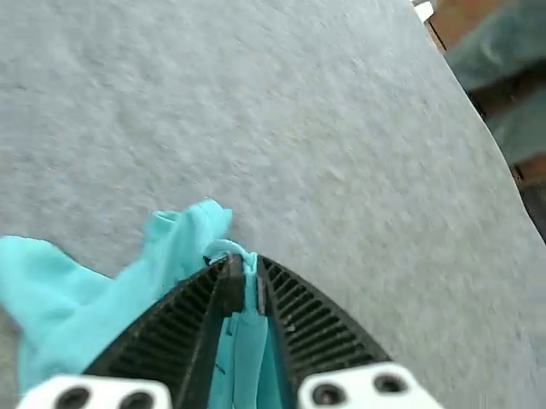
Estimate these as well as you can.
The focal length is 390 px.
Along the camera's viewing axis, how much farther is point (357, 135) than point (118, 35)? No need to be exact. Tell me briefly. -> Close to 2 inches.
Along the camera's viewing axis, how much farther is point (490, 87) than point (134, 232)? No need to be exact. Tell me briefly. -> Close to 27 inches.
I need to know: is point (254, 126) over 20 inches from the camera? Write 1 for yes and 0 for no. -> 0
